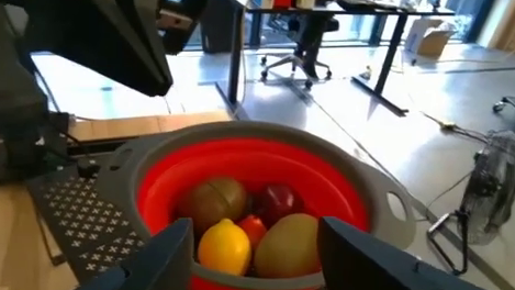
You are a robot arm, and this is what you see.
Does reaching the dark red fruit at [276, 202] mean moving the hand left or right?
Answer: right
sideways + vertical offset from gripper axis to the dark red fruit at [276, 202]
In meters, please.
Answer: right by 0.032 m, down by 0.087 m
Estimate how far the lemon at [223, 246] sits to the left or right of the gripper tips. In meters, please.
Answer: left by 0.014 m
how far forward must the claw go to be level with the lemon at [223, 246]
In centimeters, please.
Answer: 13.8 cm
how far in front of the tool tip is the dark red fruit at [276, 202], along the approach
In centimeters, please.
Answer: 19.3 cm
